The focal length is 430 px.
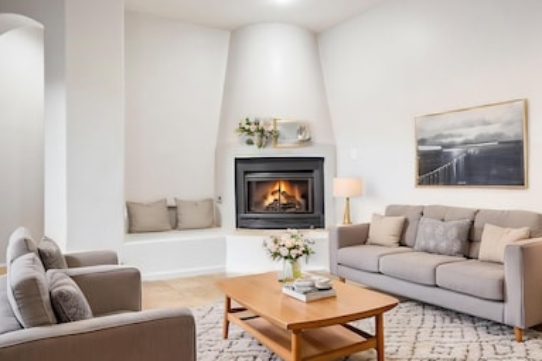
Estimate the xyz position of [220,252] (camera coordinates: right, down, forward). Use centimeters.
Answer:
(-63, 88, 525)

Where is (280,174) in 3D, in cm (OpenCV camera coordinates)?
(13, -8, 577)

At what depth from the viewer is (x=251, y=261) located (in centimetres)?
518

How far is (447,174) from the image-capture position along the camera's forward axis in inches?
177

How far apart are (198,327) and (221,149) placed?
3000 millimetres

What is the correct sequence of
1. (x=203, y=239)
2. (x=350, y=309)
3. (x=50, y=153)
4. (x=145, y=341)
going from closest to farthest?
(x=145, y=341) < (x=350, y=309) < (x=50, y=153) < (x=203, y=239)

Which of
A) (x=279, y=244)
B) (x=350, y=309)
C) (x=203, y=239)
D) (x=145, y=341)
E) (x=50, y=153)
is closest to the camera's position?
(x=145, y=341)

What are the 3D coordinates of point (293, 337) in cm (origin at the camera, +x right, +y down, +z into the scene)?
(12, 85, 234)

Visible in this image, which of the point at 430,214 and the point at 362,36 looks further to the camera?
the point at 362,36

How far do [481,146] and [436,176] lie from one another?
58 centimetres

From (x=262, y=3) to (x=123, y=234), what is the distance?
10.2 ft

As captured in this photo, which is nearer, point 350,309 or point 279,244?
point 350,309

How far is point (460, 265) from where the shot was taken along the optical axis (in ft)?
11.3

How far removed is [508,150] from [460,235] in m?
0.90

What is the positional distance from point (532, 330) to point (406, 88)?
274 cm

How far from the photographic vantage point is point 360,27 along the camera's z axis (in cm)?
540

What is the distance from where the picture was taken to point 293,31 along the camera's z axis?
5.82 meters

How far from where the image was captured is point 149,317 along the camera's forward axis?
1575 millimetres

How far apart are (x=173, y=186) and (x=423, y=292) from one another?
345 cm

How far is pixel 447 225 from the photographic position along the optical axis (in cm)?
395

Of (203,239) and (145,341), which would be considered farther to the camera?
(203,239)

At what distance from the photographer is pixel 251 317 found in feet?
10.2

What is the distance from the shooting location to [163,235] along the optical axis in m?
5.20
